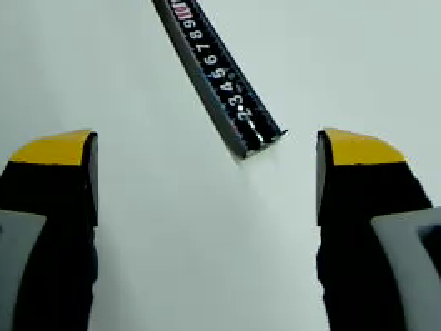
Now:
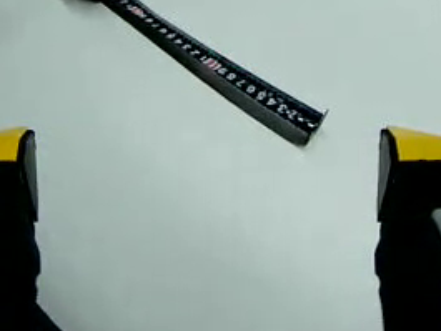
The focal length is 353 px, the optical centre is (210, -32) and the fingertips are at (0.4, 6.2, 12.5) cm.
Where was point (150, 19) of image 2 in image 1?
out of view
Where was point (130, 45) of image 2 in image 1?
out of view
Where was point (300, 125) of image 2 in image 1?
[245, 134]
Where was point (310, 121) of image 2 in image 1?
[261, 133]
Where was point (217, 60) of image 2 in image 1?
[190, 8]
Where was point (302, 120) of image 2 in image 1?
[252, 127]
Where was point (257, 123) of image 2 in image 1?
[202, 107]
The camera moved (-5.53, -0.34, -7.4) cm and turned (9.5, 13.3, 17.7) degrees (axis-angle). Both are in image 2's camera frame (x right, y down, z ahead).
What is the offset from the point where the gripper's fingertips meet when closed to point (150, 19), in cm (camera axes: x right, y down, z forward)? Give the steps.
In image 1: out of view, so can't triangulate
Depth ≈ 33.2 cm
Right of the camera = (x - centre x) · depth / focal length = (150 - 210) · 33.2 / 353 = -5.6 cm
Down from the camera = (y - centre y) · depth / focal length = (19 - (-32)) · 33.2 / 353 = 4.8 cm
Offset = (right, down, depth) - fingertips = (-5.6, 4.8, 33.2) - (0.4, 6.2, 12.5) = (-6.0, -1.4, 20.7) cm
Between the fingers? no
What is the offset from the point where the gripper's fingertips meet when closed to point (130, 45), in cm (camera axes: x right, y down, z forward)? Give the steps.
In image 1: out of view, so can't triangulate
Depth ≈ 31.3 cm
Right of the camera ≈ -7.3 cm
Down from the camera ≈ 7.1 cm
Offset = (right, down, depth) - fingertips = (-7.3, 7.1, 31.3) - (0.4, 6.2, 12.5) = (-7.7, 0.9, 18.8) cm
Between the fingers? no
